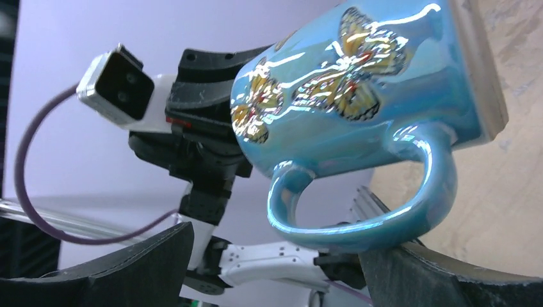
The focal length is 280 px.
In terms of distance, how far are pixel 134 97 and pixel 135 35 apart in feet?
1.746

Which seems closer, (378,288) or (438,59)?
(438,59)

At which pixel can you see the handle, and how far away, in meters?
(384, 217), 0.092 meters

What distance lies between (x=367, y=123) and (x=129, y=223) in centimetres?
78.6

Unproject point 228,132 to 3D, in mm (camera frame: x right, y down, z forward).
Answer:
(-37, -20, 219)

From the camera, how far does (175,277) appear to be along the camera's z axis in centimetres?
11.7

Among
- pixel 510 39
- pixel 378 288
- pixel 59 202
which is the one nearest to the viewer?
pixel 378 288

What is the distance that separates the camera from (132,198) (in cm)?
72.3

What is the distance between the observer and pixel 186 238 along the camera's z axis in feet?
0.425

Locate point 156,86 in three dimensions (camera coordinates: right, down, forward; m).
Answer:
(-0.101, -0.060, 0.232)

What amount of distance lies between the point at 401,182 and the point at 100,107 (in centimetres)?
52.3

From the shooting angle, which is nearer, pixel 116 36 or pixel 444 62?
pixel 444 62

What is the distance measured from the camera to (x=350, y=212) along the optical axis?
76.0cm

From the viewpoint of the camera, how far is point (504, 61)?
1.216ft

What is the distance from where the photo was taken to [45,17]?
633mm

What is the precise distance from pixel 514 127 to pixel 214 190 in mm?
371

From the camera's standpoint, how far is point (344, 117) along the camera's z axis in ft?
0.359

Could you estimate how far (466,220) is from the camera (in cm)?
36.8
